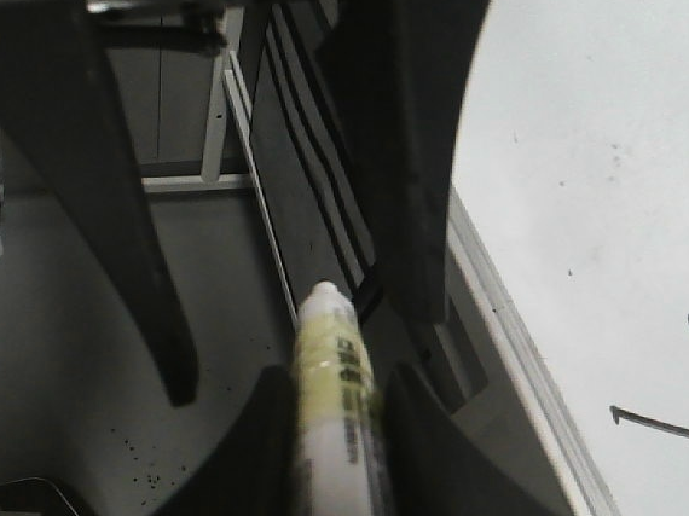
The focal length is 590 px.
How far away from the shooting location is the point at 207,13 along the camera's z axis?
116 mm

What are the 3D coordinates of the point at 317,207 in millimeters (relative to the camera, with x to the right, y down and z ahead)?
(-30, -55, 642)

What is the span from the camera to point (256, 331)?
1.222m

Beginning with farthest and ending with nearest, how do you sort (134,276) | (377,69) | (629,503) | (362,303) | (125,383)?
(125,383) → (362,303) → (629,503) → (377,69) → (134,276)

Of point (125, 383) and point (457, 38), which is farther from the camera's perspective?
point (125, 383)

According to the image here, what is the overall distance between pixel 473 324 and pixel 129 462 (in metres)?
0.878

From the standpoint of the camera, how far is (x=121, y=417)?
3.511 feet

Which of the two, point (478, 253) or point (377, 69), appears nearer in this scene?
point (377, 69)

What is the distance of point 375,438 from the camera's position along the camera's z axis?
86mm

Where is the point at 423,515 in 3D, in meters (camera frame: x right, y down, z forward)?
(0.009, 0.029, 0.068)

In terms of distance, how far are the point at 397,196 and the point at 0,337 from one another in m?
1.178

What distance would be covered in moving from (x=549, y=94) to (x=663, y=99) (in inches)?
2.34

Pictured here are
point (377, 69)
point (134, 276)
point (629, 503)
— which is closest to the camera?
point (134, 276)

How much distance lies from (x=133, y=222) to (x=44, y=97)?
0.071 feet

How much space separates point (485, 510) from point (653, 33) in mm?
344

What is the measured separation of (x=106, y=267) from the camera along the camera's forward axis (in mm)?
95

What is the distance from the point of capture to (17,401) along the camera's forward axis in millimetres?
1037

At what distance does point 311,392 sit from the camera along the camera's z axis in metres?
0.101

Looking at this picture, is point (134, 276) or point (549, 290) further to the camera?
point (549, 290)

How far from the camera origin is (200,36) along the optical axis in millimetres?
144

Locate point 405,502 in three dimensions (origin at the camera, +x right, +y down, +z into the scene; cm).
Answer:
(0.7, 2.9, 7.2)

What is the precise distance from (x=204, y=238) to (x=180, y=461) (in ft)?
1.563

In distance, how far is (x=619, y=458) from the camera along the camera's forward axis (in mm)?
276
